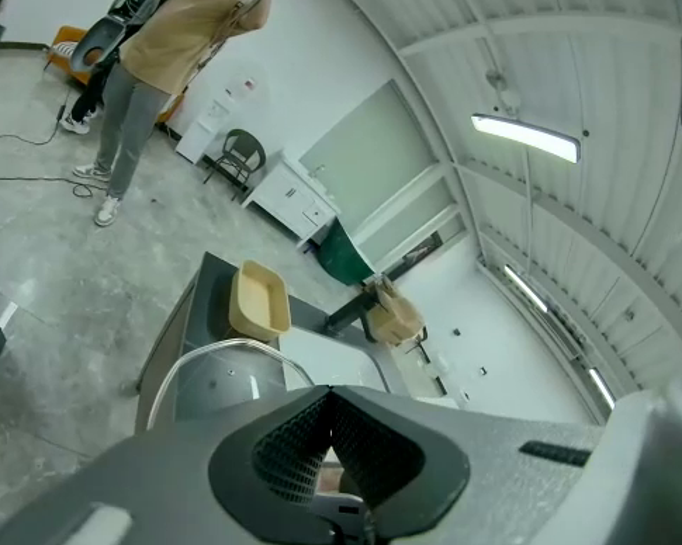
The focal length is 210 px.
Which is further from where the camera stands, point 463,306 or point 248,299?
point 463,306

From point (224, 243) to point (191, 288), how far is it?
4.972ft

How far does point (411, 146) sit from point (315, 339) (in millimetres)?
3519

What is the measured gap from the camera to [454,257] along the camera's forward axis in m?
4.570

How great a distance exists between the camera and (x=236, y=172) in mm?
2512

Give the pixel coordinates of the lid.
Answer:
[215,379]

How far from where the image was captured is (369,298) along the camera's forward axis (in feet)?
1.906

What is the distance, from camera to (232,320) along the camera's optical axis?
1.096ft

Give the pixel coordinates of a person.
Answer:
[173,28]

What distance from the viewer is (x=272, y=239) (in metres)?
2.490

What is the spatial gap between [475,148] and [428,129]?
76.1cm

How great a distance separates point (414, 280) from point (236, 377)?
4.786 metres

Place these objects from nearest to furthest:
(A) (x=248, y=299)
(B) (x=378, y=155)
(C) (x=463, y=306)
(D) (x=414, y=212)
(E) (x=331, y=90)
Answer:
(A) (x=248, y=299)
(E) (x=331, y=90)
(B) (x=378, y=155)
(D) (x=414, y=212)
(C) (x=463, y=306)

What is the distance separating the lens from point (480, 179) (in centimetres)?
300.3

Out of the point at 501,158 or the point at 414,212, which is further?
the point at 414,212

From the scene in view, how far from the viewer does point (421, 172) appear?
3371 millimetres

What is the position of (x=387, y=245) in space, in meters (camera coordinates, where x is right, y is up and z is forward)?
(0.925, 0.551, 4.172)

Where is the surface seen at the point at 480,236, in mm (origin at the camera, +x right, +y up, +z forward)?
(2993, 790, 4111)

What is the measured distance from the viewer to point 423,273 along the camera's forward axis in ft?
15.172
